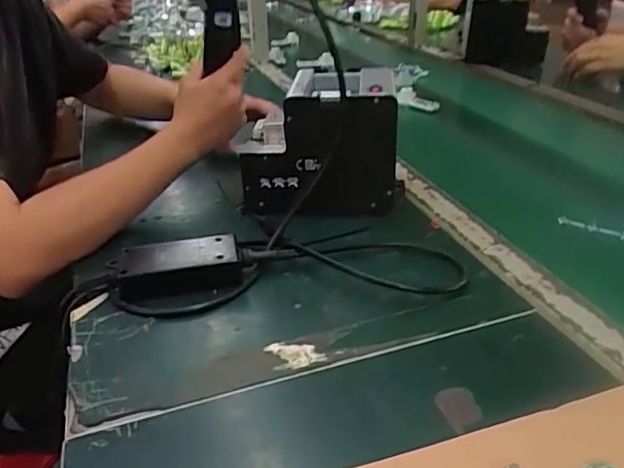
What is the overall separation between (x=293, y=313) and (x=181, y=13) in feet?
3.983

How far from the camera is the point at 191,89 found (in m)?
0.679

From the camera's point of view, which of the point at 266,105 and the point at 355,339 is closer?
the point at 355,339

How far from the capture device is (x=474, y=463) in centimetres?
35.8

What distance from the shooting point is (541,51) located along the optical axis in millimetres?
1348

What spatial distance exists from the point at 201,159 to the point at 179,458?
1.430 ft

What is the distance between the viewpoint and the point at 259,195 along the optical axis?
671mm

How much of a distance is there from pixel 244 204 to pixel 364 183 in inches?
5.79

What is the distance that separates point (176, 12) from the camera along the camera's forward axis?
1.455 metres

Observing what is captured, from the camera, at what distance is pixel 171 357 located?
0.463 meters

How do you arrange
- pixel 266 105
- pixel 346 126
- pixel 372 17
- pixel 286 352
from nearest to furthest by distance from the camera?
pixel 286 352
pixel 346 126
pixel 266 105
pixel 372 17

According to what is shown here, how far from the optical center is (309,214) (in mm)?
674

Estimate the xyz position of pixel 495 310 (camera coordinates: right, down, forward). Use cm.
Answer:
(16.4, 6.9, 50.2)

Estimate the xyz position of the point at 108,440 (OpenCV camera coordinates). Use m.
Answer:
(-0.144, 0.145, 0.395)

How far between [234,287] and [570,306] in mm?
310

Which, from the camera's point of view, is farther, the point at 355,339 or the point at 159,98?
the point at 159,98

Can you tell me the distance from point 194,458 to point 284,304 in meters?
0.162

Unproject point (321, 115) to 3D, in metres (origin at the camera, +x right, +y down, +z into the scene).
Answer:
(0.010, -0.128, 0.605)

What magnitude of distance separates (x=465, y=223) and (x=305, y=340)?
10.39 inches

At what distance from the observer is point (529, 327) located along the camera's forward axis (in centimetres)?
48.6

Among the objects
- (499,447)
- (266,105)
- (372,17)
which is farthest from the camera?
(372,17)

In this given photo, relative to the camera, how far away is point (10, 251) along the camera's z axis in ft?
1.824

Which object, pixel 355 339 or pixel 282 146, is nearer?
pixel 355 339
